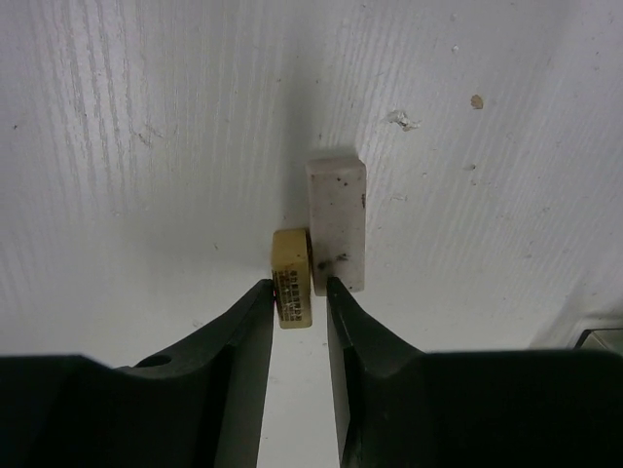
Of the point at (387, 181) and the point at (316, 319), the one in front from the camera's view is the point at (387, 181).
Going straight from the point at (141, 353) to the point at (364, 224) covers 0.121 meters.
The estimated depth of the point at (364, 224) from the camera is 0.143 meters.
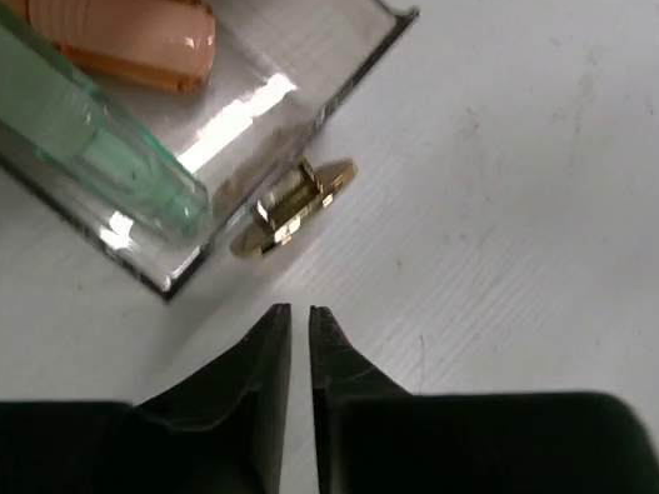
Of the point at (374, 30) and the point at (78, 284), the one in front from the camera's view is the point at (78, 284).
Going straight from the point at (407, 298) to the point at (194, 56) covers 0.106 meters.
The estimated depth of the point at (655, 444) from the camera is 0.202 meters.
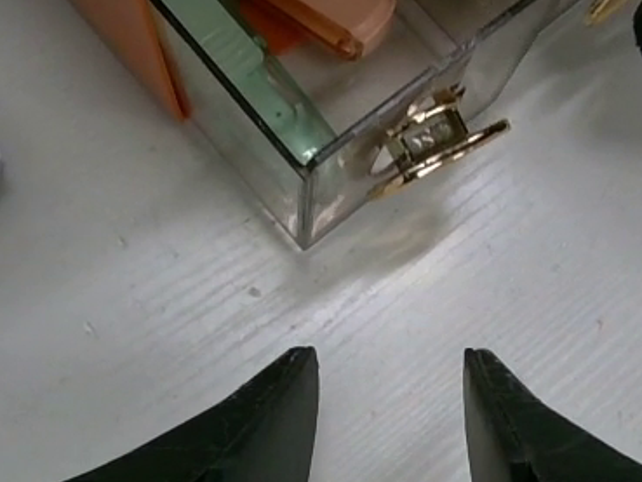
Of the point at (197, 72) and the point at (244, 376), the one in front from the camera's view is the point at (197, 72).
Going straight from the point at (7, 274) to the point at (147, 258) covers 0.036 meters.
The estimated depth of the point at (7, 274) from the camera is 0.197 meters.
